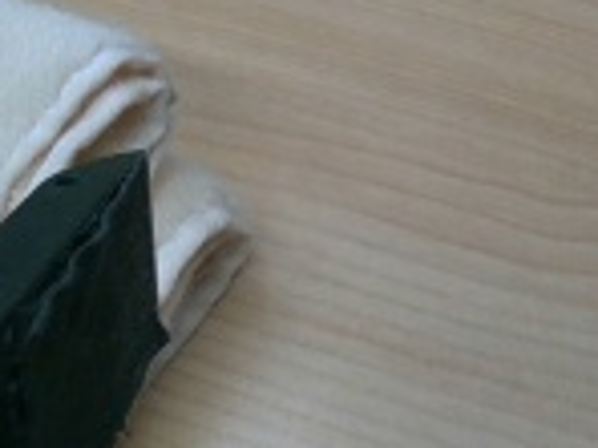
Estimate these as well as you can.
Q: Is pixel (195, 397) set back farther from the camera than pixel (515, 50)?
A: No.
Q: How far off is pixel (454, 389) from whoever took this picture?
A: 18 cm.
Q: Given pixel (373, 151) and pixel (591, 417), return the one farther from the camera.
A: Pixel (373, 151).
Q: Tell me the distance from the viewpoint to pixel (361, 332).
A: 19 cm.
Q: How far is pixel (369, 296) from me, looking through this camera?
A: 20 cm.
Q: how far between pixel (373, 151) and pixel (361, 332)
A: 5 cm.
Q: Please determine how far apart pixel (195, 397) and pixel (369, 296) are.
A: 4 cm.
